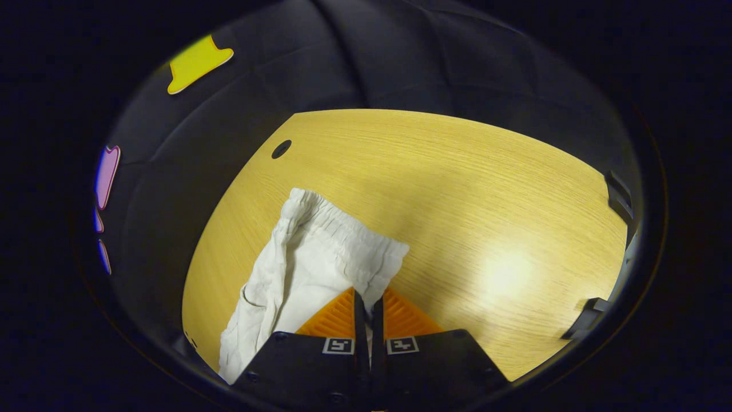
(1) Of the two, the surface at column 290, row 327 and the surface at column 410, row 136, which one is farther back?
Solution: surface at column 410, row 136
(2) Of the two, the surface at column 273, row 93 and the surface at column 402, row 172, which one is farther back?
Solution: surface at column 273, row 93
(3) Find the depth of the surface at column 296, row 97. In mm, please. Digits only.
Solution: 411
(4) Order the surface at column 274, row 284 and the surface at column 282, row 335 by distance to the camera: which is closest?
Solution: surface at column 282, row 335
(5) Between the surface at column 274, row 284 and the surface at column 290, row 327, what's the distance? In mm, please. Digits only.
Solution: 54
